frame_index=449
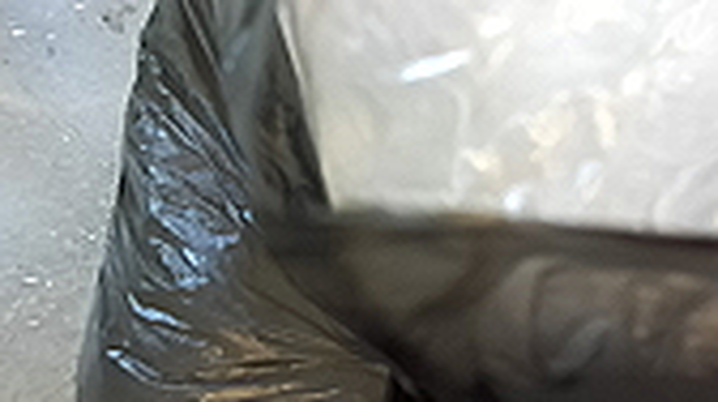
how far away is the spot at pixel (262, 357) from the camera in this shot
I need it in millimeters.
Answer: It's roughly 135 mm from the lens.
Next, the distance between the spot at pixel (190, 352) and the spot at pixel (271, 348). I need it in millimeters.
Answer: I get 30 mm.
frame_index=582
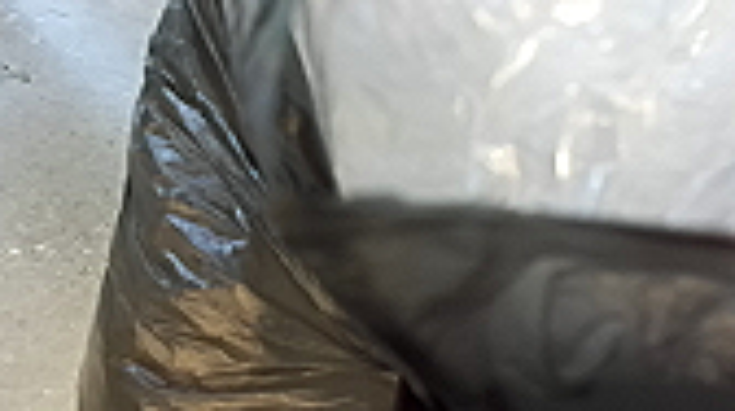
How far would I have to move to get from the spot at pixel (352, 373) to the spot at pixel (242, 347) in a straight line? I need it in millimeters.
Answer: Approximately 39 mm.
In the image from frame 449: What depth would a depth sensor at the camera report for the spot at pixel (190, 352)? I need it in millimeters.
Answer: Its depth is about 138 mm.
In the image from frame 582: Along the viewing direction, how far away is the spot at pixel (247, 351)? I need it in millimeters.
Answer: Roughly 135 mm from the viewpoint.
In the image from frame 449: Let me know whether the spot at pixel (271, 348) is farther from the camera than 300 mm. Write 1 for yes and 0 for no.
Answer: 0
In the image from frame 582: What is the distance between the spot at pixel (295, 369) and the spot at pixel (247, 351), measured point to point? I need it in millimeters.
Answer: Close to 18 mm.
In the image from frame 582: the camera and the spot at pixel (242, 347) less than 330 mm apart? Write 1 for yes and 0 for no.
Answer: 1
